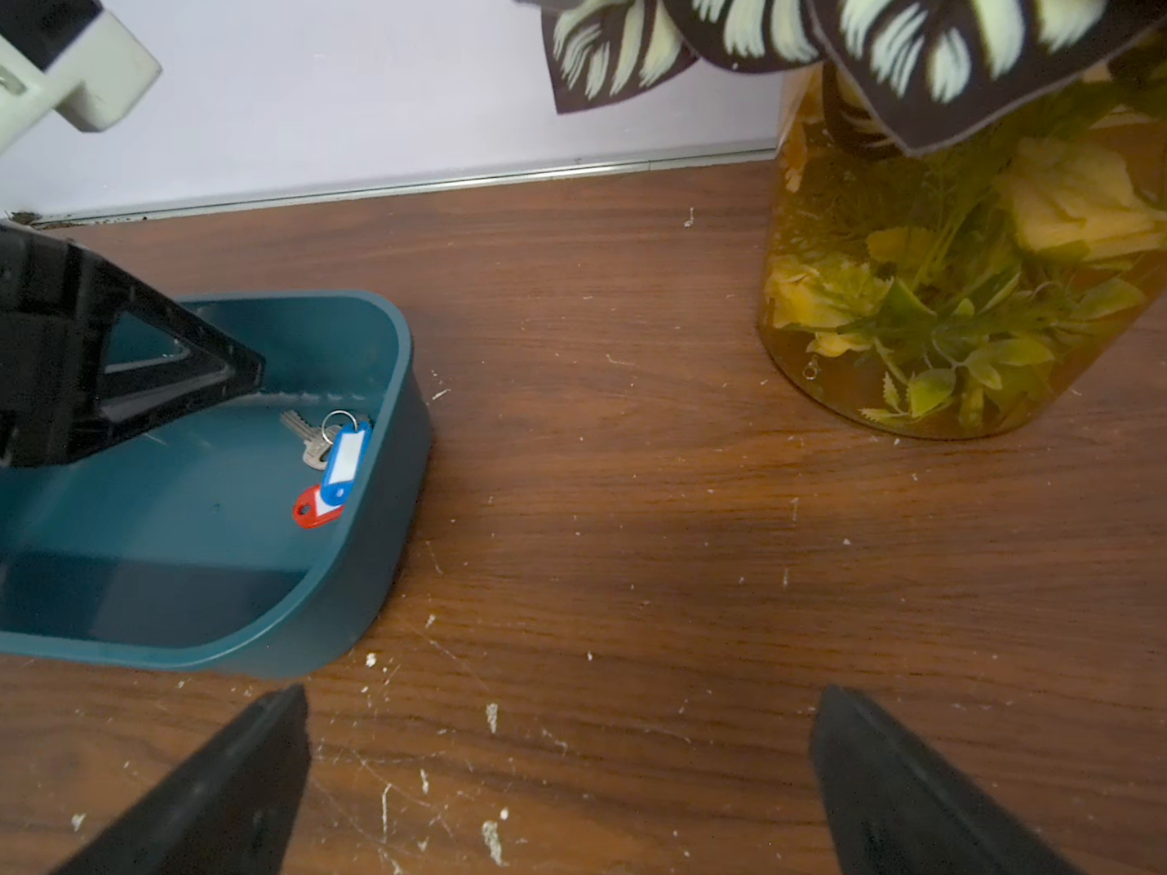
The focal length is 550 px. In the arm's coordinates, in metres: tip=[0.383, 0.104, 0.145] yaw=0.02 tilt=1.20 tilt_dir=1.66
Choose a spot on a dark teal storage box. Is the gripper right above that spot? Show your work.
Dark teal storage box: at (140, 557)
Spot straight below the gripper: (603, 833)
Offset right in the image ≈ -0.232 m
Offset up in the image ≈ 0.111 m
Image right, in the arm's axes = (cos(yaw), sin(yaw)) = (cos(0.02), sin(0.02)) = (1.000, 0.020)
Image up, in the arm's axes = (-sin(yaw), cos(yaw)) = (-0.020, 1.000)
Move = offset right · image right + offset up · image up = -0.232 · (1.000, 0.020) + 0.111 · (-0.020, 1.000) = (-0.234, 0.106) m
Goal = tip + move = (0.383, 0.104) + (-0.234, 0.106) = (0.149, 0.210) m
Length of the move = √((-0.234)² + 0.106²) = 0.257 m
Lined up (within 0.02 m)? 0.257 ≥ 0.02, so no
